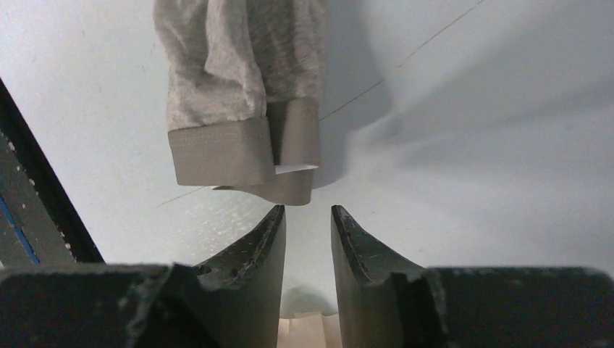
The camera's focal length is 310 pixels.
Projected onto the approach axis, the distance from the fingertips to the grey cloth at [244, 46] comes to 0.046 m.
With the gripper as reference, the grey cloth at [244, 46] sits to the left.
